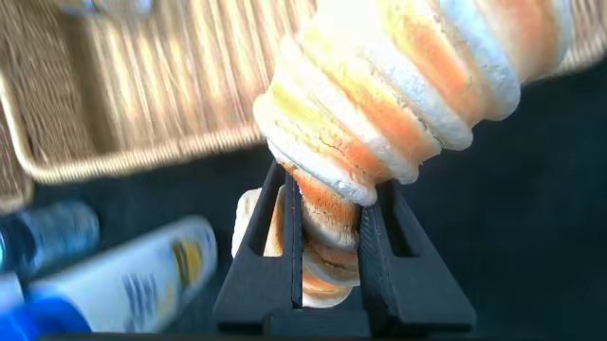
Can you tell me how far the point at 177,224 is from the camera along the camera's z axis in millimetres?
265

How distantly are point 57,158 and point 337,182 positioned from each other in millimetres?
265

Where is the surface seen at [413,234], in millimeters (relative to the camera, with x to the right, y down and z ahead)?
(31, 17, 84)

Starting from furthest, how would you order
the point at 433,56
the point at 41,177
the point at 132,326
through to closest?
the point at 41,177 > the point at 132,326 > the point at 433,56

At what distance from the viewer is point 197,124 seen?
0.272m

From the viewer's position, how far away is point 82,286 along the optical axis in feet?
0.515

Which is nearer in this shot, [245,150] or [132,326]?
[132,326]

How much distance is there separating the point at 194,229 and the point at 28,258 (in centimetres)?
12.6

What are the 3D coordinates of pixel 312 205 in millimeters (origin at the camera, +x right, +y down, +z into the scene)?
(3, 10, 97)

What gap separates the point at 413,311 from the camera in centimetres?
6.5

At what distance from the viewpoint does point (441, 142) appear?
3.55 inches

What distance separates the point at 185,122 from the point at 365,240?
227 mm

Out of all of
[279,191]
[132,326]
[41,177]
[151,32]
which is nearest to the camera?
[279,191]

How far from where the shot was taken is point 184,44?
26.5 centimetres

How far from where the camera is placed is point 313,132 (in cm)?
8.8

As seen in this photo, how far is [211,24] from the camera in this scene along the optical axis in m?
0.259

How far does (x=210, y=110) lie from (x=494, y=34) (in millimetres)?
233

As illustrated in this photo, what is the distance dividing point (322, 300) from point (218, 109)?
20.0 centimetres

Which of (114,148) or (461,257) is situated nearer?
(461,257)

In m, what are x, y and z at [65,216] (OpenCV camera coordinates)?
(-0.213, 0.039, 0.275)

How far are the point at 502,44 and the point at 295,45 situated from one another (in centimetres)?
5.3

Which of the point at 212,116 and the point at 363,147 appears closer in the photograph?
the point at 363,147

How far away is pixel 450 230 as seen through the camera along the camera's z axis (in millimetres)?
239
